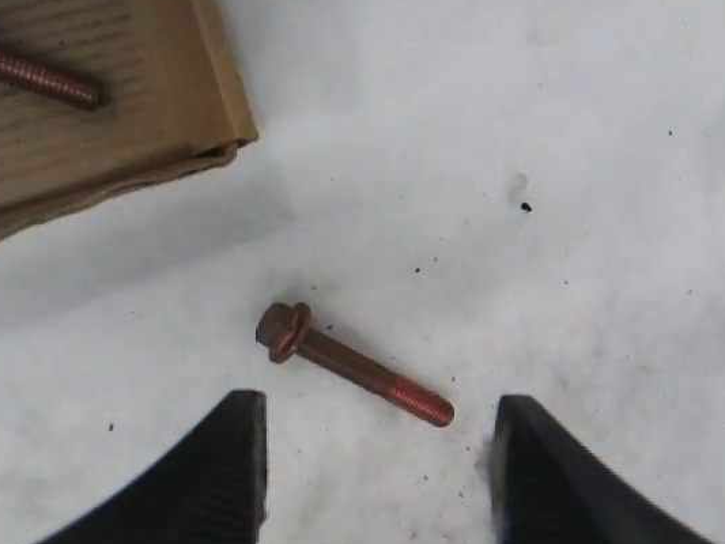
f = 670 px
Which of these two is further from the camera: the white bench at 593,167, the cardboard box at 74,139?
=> the white bench
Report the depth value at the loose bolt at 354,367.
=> 8.5 inches
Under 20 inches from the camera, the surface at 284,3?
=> yes
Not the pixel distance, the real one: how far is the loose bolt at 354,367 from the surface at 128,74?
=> 4.4 inches
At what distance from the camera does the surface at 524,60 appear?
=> 9.2 inches
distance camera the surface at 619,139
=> 9.8 inches
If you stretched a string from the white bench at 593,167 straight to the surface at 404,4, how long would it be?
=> 3.6 inches
